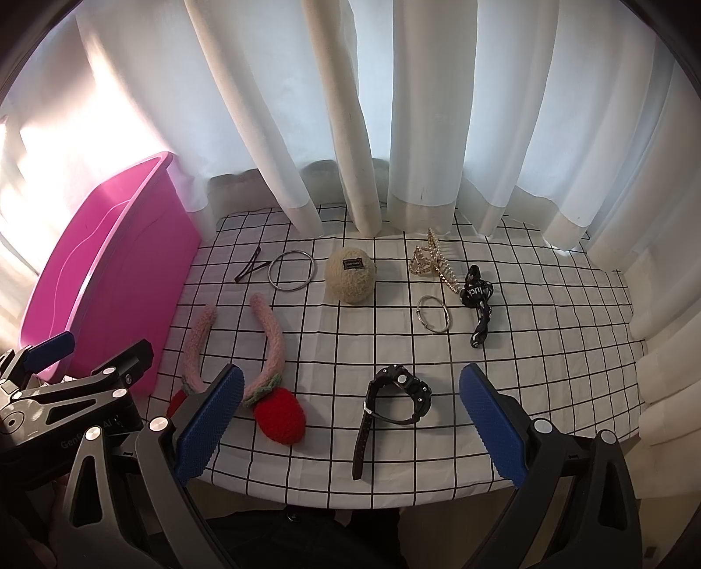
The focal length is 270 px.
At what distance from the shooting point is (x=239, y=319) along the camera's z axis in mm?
356

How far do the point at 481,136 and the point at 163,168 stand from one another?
1.458 ft

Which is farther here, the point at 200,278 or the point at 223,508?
the point at 223,508

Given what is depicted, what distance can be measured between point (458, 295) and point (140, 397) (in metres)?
0.500

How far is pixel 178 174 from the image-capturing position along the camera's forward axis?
319mm

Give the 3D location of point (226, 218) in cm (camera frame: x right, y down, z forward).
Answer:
(-24.3, -15.4, 46.7)

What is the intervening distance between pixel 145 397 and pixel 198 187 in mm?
339

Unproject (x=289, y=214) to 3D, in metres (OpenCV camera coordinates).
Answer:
(-0.092, -0.121, 0.375)

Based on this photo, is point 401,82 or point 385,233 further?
point 385,233

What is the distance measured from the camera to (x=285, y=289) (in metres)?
0.373

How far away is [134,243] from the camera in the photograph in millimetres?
256

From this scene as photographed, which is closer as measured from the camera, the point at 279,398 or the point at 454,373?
the point at 279,398

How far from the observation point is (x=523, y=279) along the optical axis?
35.9cm

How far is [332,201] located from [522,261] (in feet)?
1.125

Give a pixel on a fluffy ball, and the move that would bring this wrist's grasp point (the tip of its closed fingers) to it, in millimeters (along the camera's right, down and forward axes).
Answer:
(352,279), offset (-2, -58, 203)

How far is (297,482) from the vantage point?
0.802ft

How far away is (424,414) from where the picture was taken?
0.829ft

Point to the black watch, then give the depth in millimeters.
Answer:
(394, 403), 292 millimeters

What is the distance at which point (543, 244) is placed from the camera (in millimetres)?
390
